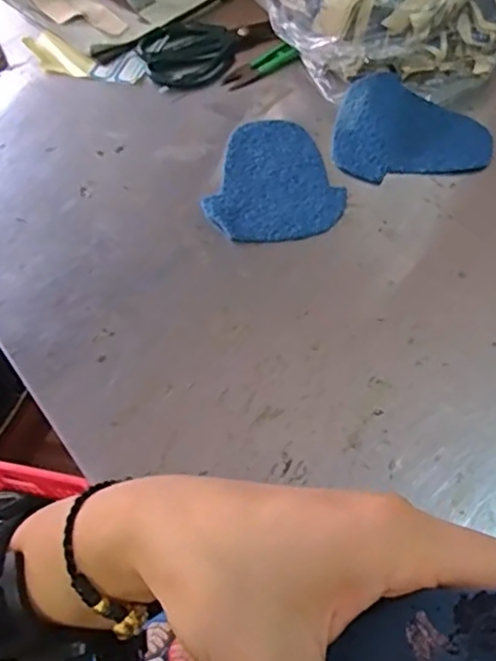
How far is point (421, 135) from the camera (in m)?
0.59
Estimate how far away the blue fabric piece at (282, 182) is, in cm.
59.6
